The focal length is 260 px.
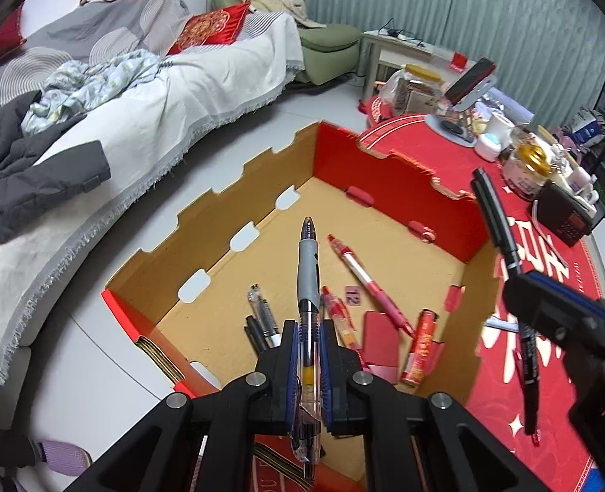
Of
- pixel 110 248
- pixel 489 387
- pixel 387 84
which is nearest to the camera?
pixel 489 387

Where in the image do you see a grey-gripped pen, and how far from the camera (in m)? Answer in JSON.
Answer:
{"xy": [308, 271], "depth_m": 0.132}

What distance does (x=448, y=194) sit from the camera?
244 mm

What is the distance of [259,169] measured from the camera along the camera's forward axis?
249 millimetres

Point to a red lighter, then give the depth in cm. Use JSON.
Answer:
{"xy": [420, 346], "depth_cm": 21.1}

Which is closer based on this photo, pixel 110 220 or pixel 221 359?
pixel 221 359

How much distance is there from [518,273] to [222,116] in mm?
1063

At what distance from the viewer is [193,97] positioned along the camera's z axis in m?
0.73

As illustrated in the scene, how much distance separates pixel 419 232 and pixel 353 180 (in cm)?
10.5

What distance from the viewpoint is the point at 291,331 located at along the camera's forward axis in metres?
0.11

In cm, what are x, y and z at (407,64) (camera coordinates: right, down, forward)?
(29.0, -51.6, 55.0)

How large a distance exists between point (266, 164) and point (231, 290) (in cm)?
13.1

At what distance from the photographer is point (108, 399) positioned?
477 mm

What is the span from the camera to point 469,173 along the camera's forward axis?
16.28 inches

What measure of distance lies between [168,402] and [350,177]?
30.6 cm

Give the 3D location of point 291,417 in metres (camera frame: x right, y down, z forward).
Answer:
(-0.004, 0.051, 0.065)

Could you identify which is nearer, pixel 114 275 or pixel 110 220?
pixel 114 275

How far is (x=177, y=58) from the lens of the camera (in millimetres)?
721

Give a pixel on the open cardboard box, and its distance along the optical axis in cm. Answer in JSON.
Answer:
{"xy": [397, 194], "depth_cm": 28.8}

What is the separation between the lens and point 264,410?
6.7 cm
